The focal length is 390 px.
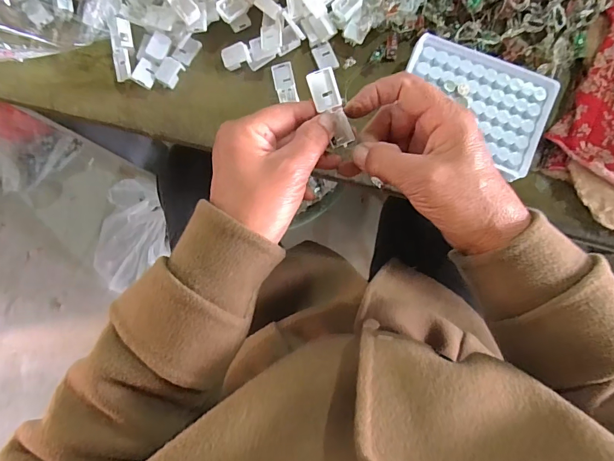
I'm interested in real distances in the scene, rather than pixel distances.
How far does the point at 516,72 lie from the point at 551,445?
29.9cm

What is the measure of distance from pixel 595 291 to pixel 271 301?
31.6cm

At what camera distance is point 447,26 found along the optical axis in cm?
37.3

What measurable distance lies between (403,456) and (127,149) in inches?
28.01

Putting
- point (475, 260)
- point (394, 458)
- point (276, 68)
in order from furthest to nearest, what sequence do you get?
point (276, 68) > point (475, 260) > point (394, 458)

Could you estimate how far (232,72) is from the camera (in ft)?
1.255

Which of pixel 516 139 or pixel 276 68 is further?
pixel 276 68

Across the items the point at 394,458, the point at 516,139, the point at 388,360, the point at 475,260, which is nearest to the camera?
the point at 394,458

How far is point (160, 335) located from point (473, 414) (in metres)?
0.185

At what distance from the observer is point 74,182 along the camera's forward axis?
1.104m

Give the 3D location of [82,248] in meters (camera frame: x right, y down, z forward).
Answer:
(-0.624, 0.051, 1.098)

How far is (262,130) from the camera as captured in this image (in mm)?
257

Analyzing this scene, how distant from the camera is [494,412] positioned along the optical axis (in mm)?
217

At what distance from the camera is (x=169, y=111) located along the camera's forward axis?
38.2 cm

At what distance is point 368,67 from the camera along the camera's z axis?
382mm

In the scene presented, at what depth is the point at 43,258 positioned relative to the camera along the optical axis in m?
1.081

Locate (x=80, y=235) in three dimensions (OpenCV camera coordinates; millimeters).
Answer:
(-629, 14, 1095)

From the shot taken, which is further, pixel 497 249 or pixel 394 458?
pixel 497 249

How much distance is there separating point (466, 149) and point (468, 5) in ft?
0.695

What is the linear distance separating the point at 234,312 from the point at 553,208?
1.011ft

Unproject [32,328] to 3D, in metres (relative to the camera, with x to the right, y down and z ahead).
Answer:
(-0.730, 0.260, 1.048)

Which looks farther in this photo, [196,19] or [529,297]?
[196,19]

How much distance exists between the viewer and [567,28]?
35.9 cm
